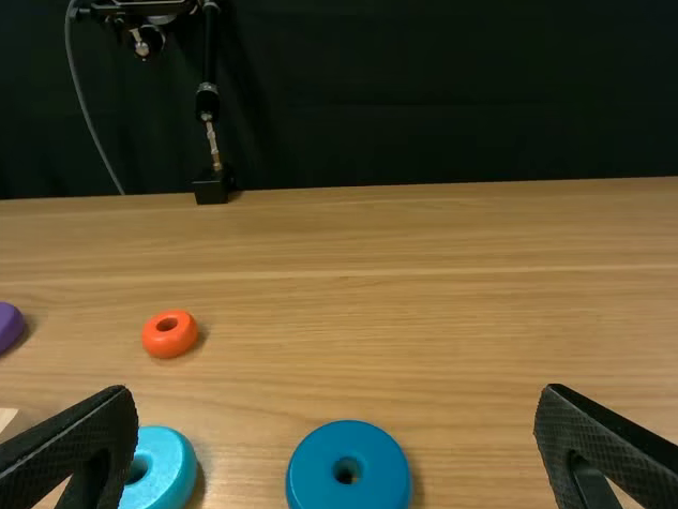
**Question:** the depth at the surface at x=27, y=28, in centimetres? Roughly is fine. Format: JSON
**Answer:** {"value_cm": 63}

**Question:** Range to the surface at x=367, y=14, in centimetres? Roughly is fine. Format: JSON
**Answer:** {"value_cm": 60}

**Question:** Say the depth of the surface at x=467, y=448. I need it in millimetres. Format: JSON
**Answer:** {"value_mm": 249}

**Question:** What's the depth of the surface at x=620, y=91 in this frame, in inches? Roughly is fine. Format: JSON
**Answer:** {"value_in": 24}

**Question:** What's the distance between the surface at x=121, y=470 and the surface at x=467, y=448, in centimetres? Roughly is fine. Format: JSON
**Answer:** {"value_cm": 21}

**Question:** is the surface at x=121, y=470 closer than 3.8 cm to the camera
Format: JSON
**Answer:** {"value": false}

